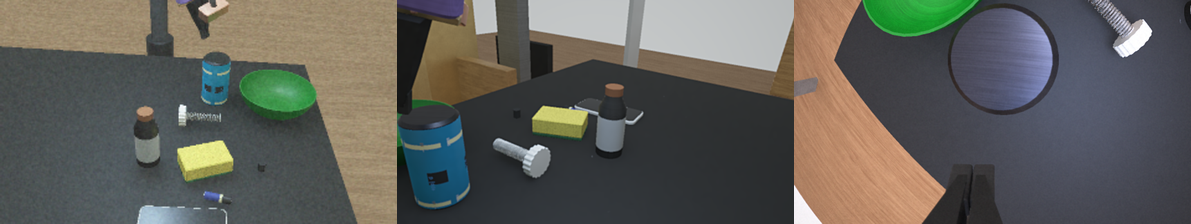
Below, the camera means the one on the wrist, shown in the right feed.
required fingertip move to reach the bolt at x=1124, y=29	right: 14.3 cm; up: 8.2 cm; forward: 10.2 cm
required fingertip move to reach the can at x=1003, y=59	right: 1.5 cm; up: 5.0 cm; forward: 3.2 cm
